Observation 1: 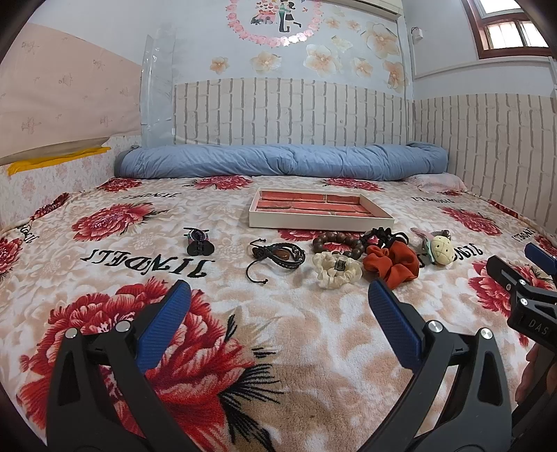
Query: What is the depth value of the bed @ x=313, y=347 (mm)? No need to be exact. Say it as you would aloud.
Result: one hundred eighty millimetres
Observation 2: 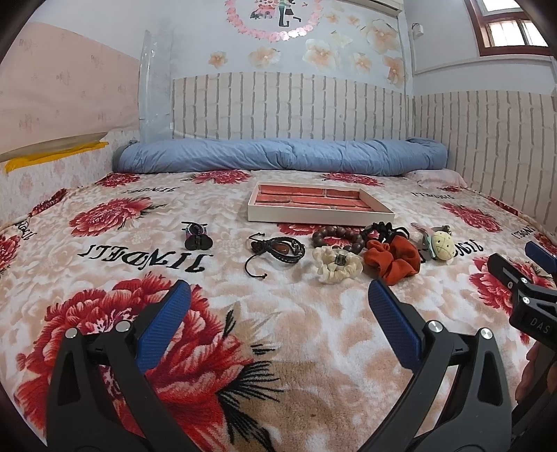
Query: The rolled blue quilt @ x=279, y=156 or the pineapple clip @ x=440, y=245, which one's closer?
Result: the pineapple clip
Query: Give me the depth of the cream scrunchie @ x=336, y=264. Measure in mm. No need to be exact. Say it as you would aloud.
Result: two hundred ninety-three millimetres
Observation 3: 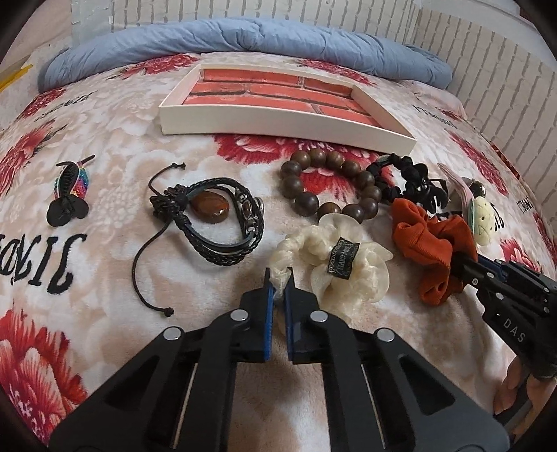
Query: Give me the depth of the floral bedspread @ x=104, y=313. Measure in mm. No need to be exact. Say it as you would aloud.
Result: ninety-two millimetres
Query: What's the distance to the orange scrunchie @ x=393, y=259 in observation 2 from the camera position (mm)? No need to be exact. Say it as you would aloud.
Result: two hundred seventy-seven millimetres
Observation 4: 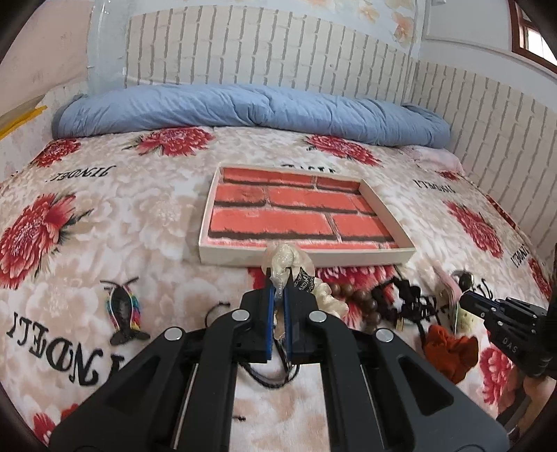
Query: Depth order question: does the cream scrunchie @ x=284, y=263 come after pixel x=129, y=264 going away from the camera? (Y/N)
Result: N
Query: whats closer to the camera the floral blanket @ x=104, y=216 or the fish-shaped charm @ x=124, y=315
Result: the fish-shaped charm
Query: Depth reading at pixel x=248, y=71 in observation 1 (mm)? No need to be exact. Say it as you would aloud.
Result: one thousand two hundred four millimetres
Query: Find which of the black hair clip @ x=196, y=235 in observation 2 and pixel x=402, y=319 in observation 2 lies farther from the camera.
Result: the black hair clip @ x=196, y=235 in observation 2
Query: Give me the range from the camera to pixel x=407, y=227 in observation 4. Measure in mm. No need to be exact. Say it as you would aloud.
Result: four hundred one millimetres
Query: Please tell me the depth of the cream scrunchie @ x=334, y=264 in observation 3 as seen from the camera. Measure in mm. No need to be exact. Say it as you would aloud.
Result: one hundred twenty-four millimetres
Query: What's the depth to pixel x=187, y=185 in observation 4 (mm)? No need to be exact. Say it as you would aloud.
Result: three hundred ninety-five millimetres
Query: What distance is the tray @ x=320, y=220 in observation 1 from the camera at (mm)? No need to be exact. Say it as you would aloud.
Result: four hundred forty-eight millimetres
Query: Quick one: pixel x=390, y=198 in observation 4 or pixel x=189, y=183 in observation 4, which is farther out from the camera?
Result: pixel x=390, y=198 in observation 4
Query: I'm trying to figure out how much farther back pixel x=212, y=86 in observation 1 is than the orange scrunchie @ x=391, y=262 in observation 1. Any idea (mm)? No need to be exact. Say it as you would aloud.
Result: nine hundred forty-three millimetres
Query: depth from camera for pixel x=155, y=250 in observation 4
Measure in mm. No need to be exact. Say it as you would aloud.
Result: two hundred fifty-nine millimetres
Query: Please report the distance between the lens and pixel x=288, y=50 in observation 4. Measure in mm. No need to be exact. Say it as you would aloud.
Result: nine hundred six millimetres
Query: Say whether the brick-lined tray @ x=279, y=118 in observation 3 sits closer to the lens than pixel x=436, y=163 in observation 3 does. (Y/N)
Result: Y
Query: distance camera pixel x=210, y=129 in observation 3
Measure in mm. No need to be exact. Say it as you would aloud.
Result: two hundred eight millimetres
